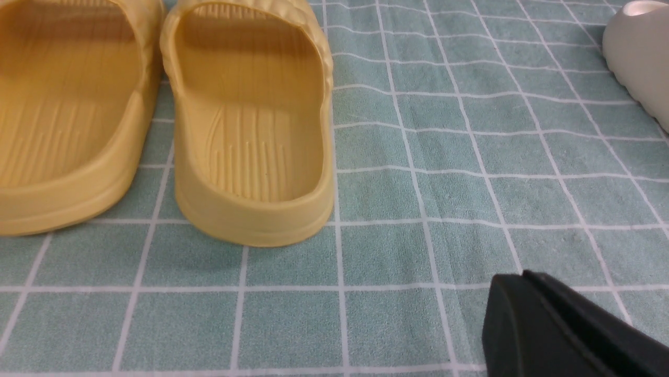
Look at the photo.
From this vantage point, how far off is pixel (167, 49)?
From where the picture was taken, pixel (167, 49) is about 10.6 inches away.

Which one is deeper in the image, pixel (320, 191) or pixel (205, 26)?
Of pixel (205, 26) and pixel (320, 191), the more distant from the viewpoint is pixel (205, 26).

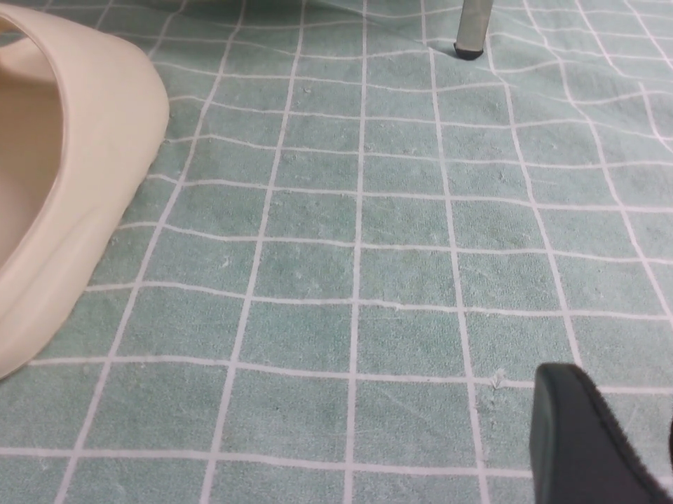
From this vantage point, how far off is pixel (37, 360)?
From where the picture was taken, pixel (37, 360) is about 10.4 inches away.

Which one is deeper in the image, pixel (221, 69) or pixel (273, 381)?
Of pixel (273, 381) and pixel (221, 69), the more distant from the viewpoint is pixel (221, 69).

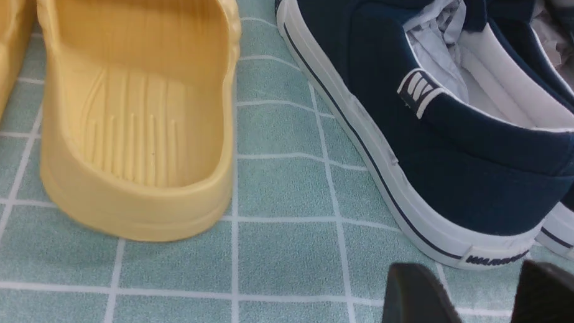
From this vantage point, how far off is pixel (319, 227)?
From where the picture was taken, pixel (319, 227) is about 10.3 inches away.

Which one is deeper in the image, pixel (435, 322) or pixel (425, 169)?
Of pixel (425, 169) and pixel (435, 322), the more distant from the viewpoint is pixel (425, 169).

